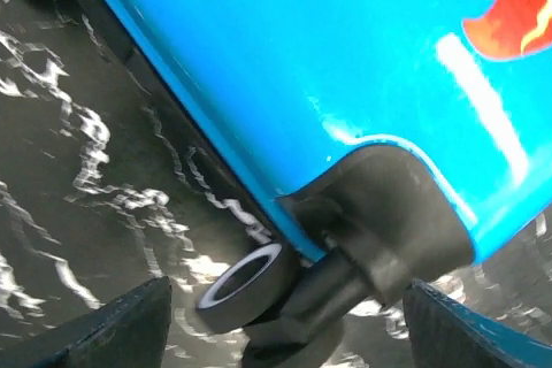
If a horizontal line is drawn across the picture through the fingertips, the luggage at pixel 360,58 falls above it.
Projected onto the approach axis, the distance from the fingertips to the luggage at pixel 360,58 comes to 68 millimeters.
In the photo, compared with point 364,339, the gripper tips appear higher.
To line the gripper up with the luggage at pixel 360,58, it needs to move 25 millimeters to the right.
